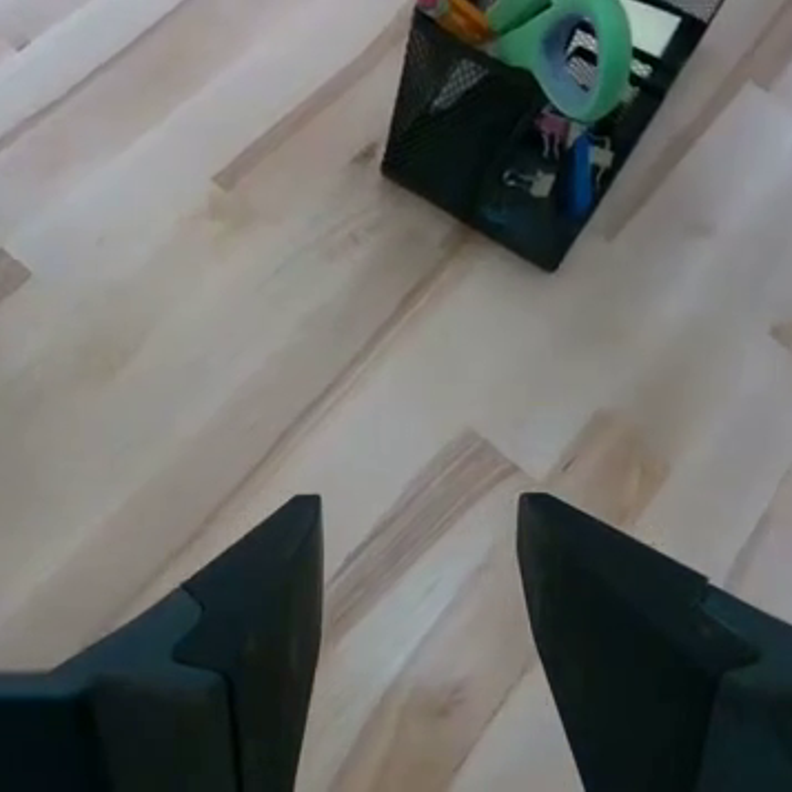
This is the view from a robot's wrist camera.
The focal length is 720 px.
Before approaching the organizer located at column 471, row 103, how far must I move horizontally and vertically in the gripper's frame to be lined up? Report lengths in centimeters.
4.0 cm right; 7.1 cm up
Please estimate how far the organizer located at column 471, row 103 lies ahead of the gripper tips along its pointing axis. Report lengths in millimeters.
around 253 mm
